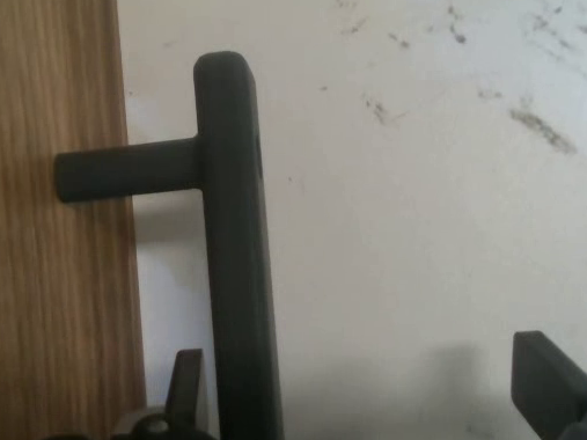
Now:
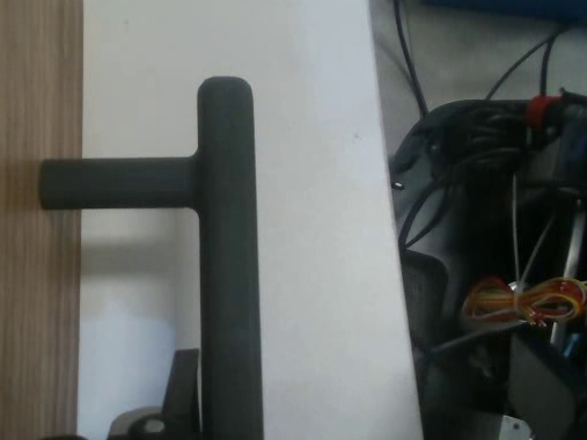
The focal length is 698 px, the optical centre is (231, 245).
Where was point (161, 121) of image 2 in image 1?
out of view
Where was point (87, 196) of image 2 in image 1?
moved
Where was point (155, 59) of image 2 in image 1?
out of view
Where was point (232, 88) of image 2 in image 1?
moved
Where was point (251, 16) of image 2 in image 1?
out of view
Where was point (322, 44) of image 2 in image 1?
out of view
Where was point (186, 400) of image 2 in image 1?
on the gripper
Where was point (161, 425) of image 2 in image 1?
on the gripper
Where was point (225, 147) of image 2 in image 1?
moved
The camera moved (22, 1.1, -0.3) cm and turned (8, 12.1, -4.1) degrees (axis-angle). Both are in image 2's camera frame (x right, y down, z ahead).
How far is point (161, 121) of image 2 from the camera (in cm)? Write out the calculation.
Match in image 1: out of view, so can't triangulate
Depth by eye ≈ 25.6 cm
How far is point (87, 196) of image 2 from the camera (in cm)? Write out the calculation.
Match in image 1: it moved, so can't triangulate
Depth by eye ≈ 15.9 cm
